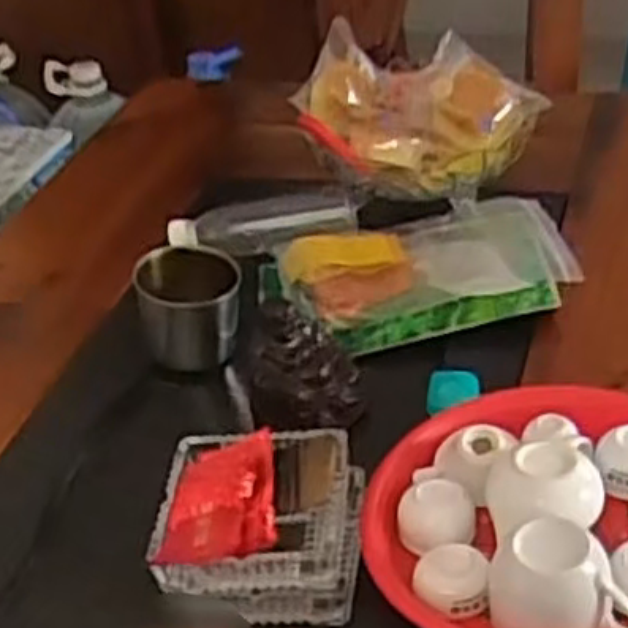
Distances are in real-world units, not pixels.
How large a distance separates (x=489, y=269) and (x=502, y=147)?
119mm

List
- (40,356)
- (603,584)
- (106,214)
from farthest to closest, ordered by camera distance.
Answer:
(106,214), (40,356), (603,584)

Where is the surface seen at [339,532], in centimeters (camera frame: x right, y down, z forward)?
(1.6, 14.1, 68.7)

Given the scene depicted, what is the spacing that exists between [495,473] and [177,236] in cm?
46.6

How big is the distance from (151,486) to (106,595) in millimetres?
116

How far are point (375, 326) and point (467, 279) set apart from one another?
0.304ft

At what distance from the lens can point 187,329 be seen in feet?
3.038

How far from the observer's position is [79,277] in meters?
1.093

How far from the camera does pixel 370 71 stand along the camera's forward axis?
1073mm

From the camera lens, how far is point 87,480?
818mm

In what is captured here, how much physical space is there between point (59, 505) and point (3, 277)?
1.156ft

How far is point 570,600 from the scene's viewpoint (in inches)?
24.10

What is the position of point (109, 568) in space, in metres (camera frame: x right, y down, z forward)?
(-0.142, 0.178, 0.753)

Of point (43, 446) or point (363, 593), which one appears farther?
point (43, 446)

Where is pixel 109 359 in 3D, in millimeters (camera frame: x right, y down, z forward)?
(-164, 38, 886)

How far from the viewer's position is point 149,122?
1280mm

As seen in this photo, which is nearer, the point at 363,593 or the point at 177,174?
the point at 363,593

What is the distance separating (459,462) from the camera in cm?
73.9

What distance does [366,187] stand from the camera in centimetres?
102.8

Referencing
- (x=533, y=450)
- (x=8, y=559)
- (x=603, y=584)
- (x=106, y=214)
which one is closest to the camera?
(x=603, y=584)

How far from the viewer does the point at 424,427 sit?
2.563 ft

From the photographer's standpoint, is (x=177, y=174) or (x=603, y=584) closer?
(x=603, y=584)

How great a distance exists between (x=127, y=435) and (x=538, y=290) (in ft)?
1.179
